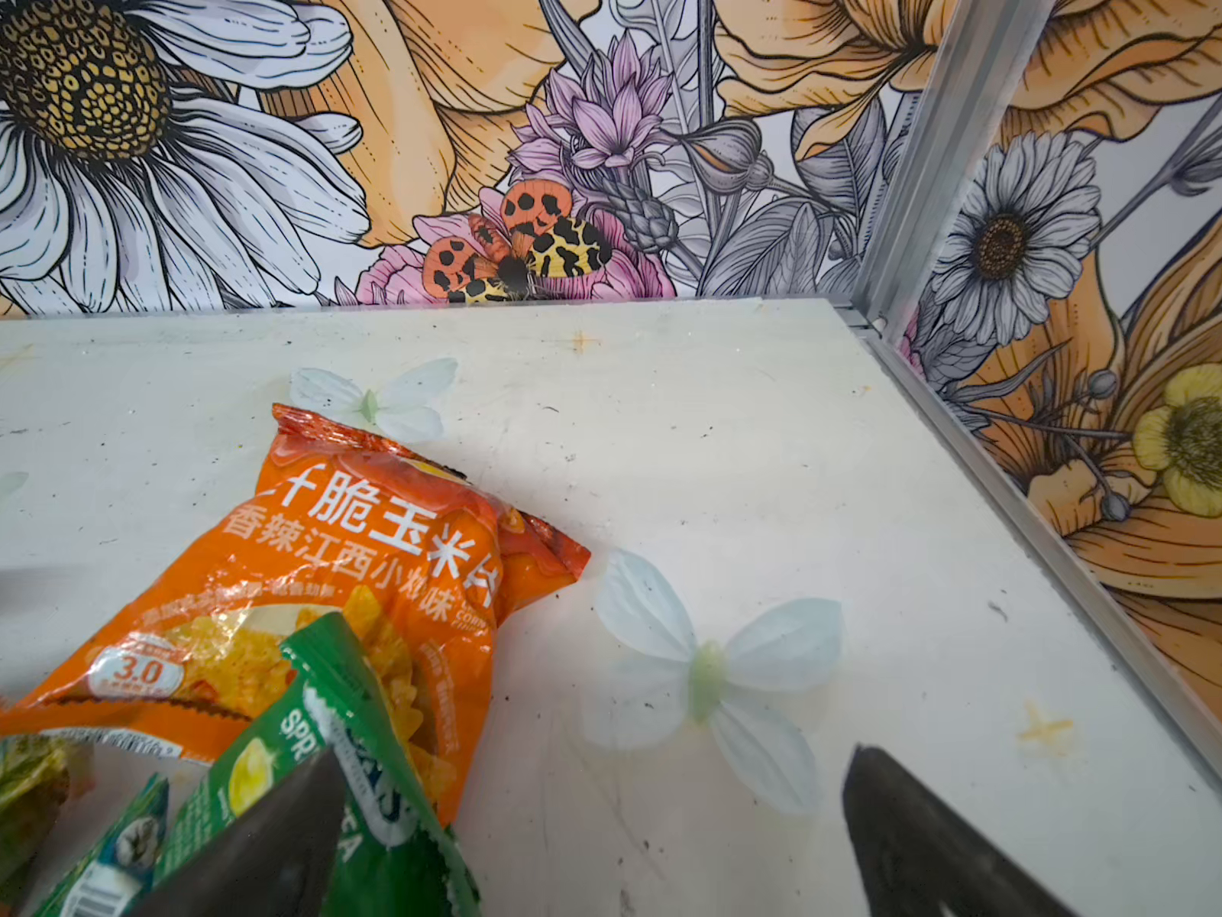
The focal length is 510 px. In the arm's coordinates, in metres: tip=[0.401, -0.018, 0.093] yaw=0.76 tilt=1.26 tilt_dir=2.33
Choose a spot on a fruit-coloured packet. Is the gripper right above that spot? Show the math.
Fruit-coloured packet: pixel (397, 857)
Spot straight below the gripper: (588, 881)
Error right in the picture ≈ -0.040 m
Error up in the picture ≈ -0.006 m (measured in the arm's xy plane; from this camera angle, the point appears above the landing spot)
Picture right, in the arm's axes = (cos(yaw), sin(yaw)) = (cos(0.76), sin(0.76)) = (0.725, 0.689)
Picture up, in the arm's axes = (-sin(yaw), cos(yaw)) = (-0.689, 0.725)
Move = error right · picture right + error up · picture up = -0.040 · (0.725, 0.689) + (-0.006) · (-0.689, 0.725) = (-0.025, -0.032) m
New position = tip + move = (0.401, -0.018) + (-0.025, -0.032) = (0.376, -0.050) m
Length of the move = √((-0.025)² + (-0.032)²) = 0.041 m
Lined up (within 0.02 m)? 0.041 ≥ 0.02, so no
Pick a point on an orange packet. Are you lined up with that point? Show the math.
Orange packet: pixel (366, 533)
Spot straight below the gripper: (588, 881)
Error right in the picture ≈ -0.068 m
Error up in the picture ≈ 0.073 m
Picture right, in the arm's axes = (cos(yaw), sin(yaw)) = (cos(0.76), sin(0.76)) = (0.725, 0.689)
Picture up, in the arm's axes = (-sin(yaw), cos(yaw)) = (-0.689, 0.725)
Move = error right · picture right + error up · picture up = -0.068 · (0.725, 0.689) + 0.073 · (-0.689, 0.725) = (-0.100, 0.006) m
New position = tip + move = (0.401, -0.018) + (-0.100, 0.006) = (0.301, -0.012) m
Length of the move = √((-0.100)² + 0.006²) = 0.100 m
Lined up (within 0.02 m)? 0.100 ≥ 0.02, so no
